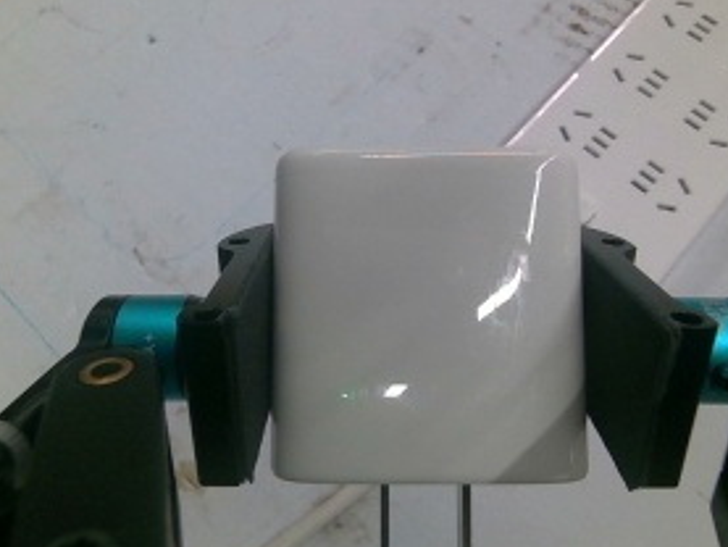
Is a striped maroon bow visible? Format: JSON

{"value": false}

